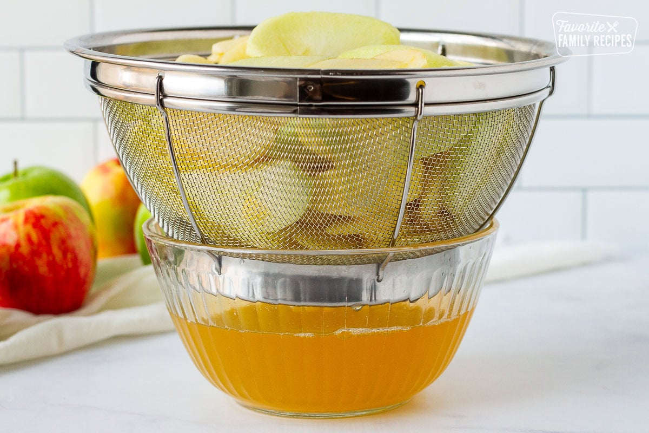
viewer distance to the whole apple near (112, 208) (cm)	91.0
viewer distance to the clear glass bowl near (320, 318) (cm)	57.1
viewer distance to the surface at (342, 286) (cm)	56.5
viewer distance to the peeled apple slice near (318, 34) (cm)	62.4
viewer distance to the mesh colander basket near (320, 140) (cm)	53.5
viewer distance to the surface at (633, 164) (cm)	98.5
